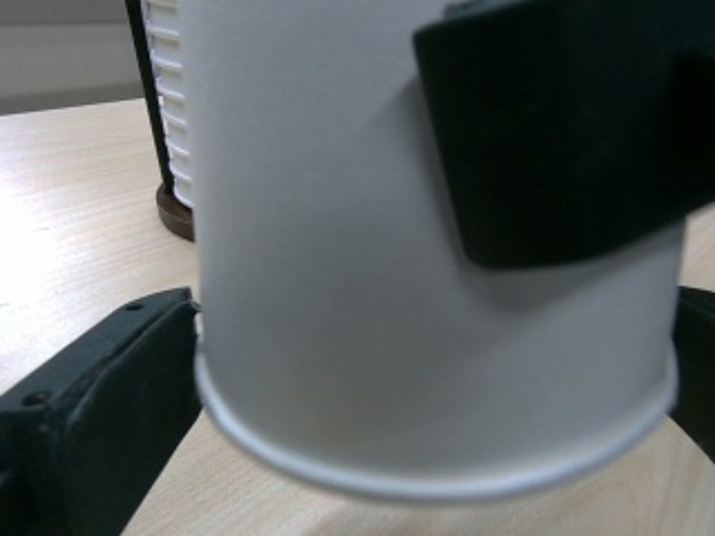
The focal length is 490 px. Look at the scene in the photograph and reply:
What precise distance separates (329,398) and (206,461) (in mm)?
121

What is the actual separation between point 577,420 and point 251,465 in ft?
0.421

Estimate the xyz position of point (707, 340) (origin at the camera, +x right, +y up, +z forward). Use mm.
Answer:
(62, -13, 81)

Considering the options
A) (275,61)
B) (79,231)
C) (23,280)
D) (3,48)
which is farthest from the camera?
(3,48)

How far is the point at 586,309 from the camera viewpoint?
0.185 ft

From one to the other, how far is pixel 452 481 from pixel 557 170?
43mm

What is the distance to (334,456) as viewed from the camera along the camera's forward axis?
66 millimetres

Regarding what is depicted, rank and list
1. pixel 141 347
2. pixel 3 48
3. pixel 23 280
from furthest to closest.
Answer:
pixel 3 48
pixel 23 280
pixel 141 347

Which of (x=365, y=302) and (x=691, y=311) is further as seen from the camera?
(x=691, y=311)

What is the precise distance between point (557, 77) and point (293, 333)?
0.042m

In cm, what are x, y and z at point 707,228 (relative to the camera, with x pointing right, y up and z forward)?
(24.2, 2.7, 31.7)

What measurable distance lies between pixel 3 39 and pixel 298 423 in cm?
169.0

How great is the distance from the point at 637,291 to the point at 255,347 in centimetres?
5.1

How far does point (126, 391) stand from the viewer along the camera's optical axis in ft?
0.256

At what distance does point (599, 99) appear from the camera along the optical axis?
0.036 metres

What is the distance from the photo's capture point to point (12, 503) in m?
0.065

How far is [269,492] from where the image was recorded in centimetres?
15.5

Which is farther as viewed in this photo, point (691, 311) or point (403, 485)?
point (691, 311)

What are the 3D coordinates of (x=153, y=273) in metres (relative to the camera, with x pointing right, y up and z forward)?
(-0.103, -0.003, 0.253)

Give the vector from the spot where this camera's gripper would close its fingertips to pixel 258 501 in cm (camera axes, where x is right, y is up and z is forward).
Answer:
(-4.8, -6.5, 4.0)

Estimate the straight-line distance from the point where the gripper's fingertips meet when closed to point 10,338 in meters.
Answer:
0.189

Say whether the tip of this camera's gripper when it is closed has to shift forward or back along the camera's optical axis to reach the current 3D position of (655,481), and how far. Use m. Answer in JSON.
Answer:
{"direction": "forward", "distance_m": 0.047}

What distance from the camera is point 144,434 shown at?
0.082 m

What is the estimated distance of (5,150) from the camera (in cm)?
38.2

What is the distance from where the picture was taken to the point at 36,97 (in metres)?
1.438

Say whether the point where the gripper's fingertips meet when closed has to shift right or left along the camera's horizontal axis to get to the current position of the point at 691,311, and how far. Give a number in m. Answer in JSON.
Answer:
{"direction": "right", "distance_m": 0.043}

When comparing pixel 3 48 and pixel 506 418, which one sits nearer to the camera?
pixel 506 418
